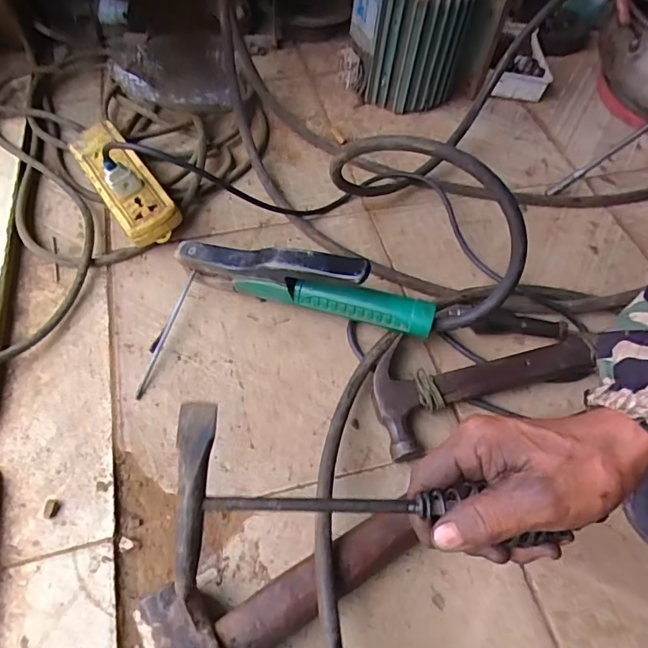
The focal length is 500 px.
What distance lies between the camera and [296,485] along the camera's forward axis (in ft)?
1.398

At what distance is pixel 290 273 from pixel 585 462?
0.278 m

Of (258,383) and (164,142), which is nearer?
(258,383)

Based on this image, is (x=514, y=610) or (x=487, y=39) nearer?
(x=514, y=610)

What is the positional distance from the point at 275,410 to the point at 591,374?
309mm

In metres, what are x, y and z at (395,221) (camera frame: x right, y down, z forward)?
(0.085, -0.122, 0.596)

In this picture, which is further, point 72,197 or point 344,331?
point 72,197

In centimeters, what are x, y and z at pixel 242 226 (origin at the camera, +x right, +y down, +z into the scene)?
(-9.5, -11.5, 58.7)

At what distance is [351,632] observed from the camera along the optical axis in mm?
375

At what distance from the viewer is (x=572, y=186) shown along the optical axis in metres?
0.642

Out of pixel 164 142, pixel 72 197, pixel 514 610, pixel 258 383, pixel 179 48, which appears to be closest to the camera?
pixel 514 610

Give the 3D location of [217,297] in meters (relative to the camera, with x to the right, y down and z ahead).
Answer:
(-0.112, -0.029, 0.529)

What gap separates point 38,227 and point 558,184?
2.082 ft

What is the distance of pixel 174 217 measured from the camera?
0.542 m

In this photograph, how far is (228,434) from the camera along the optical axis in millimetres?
450

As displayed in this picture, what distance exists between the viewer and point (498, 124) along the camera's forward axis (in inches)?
29.18

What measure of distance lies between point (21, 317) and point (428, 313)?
0.404m

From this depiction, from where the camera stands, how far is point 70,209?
593mm

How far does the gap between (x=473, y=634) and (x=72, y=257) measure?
1.697 feet

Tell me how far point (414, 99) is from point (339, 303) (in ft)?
1.329

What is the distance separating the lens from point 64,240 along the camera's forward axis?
56.8cm

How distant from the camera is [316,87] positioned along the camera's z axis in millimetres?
779

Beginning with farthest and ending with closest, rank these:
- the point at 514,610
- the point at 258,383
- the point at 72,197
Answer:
the point at 72,197
the point at 258,383
the point at 514,610
